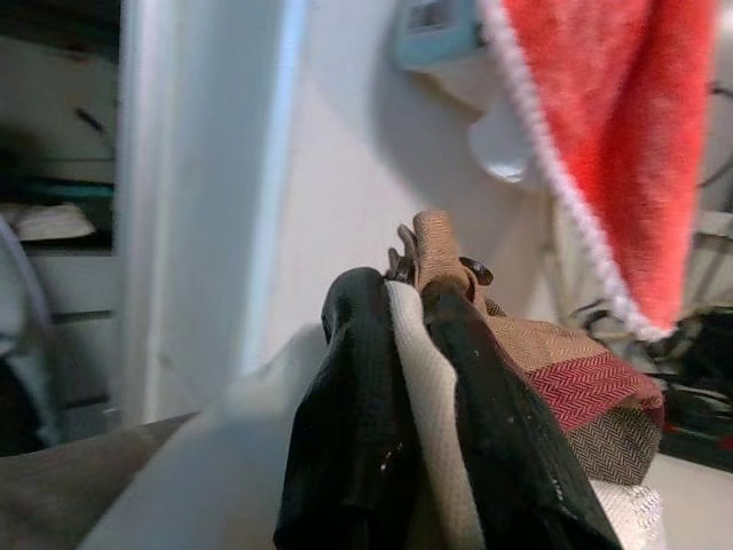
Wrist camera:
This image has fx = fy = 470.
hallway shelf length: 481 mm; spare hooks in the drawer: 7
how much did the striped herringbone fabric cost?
i can't tell its price from a photo.
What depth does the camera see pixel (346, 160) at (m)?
0.245
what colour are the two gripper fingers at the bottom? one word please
black
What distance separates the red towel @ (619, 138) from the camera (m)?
0.226
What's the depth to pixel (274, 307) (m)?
0.240
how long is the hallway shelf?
the hallway shelf is 481 mm long.
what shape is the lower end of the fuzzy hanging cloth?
it narrows down to a point, like a triangle.
